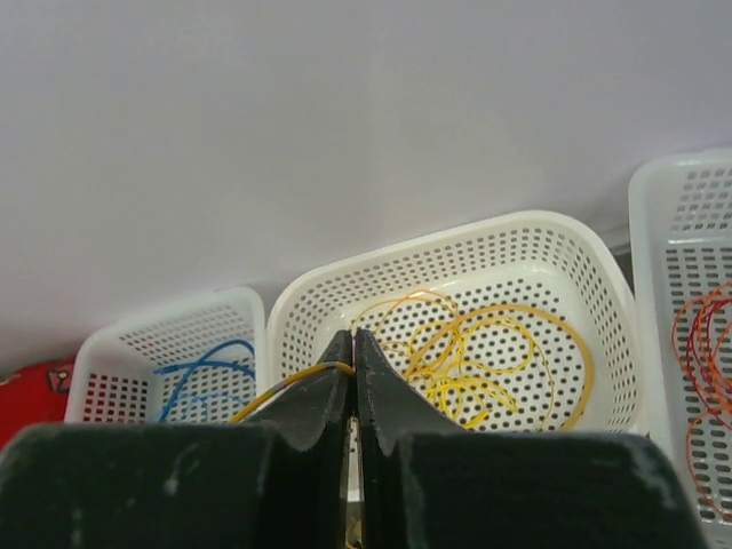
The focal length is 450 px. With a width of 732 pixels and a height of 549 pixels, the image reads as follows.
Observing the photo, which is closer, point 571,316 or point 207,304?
point 571,316

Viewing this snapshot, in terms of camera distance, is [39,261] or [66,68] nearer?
[66,68]

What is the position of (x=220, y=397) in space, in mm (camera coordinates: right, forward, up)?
(-187, 575, -153)

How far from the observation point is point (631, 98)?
345mm

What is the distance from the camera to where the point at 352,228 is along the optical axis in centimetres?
45.4

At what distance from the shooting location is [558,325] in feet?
1.540

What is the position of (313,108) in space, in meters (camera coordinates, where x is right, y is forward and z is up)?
(-0.036, 0.313, 0.119)

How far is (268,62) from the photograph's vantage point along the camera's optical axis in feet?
0.907

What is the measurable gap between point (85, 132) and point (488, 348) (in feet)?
1.362

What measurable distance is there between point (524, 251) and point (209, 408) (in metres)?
0.431

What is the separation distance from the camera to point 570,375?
451mm

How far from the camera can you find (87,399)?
0.537 meters

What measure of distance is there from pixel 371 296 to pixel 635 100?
0.330 metres

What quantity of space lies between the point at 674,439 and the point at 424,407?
42.3 cm

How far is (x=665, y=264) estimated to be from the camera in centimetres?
46.0

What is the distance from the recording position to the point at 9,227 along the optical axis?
37.5 centimetres
